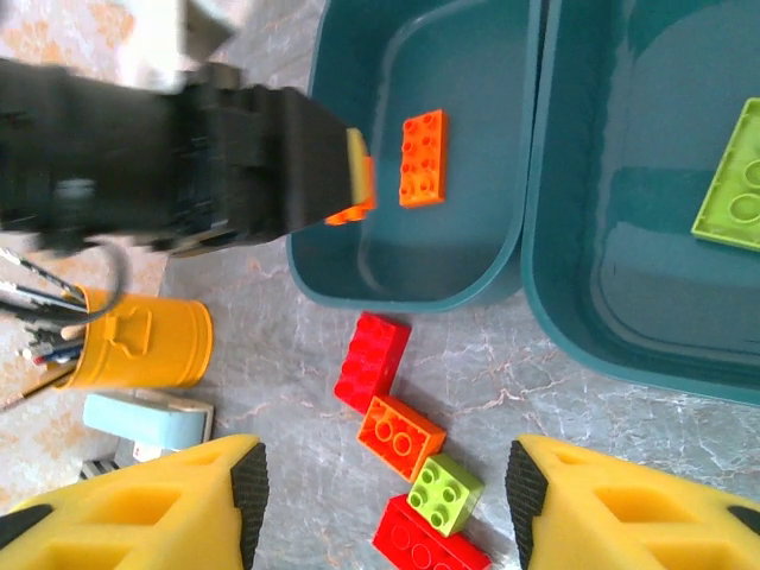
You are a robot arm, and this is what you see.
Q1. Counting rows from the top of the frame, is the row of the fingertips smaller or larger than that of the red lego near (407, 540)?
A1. smaller

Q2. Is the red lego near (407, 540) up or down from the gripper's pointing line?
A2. down

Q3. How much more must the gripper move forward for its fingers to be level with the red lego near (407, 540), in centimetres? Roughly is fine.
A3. around 11 centimetres

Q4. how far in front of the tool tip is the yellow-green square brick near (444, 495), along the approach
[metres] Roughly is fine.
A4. around 0.11 metres

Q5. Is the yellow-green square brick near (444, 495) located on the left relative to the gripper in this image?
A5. no

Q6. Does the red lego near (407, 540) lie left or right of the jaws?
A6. right

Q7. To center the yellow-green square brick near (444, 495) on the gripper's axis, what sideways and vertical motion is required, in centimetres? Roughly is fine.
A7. right by 3 centimetres, then down by 15 centimetres

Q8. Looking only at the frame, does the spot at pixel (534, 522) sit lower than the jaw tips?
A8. yes

